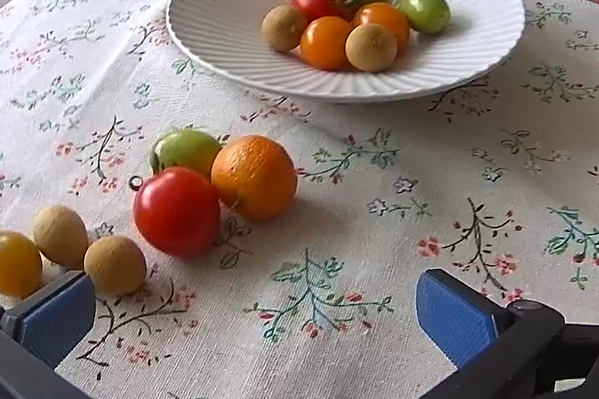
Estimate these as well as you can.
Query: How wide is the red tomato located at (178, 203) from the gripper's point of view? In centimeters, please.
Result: Around 3.5 centimeters.
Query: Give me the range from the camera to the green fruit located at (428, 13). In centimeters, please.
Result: Around 27.9 centimeters.
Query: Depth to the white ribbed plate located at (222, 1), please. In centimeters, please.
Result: Around 32.4 centimeters.
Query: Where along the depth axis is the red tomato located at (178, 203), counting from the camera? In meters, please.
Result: Around 0.209 meters.
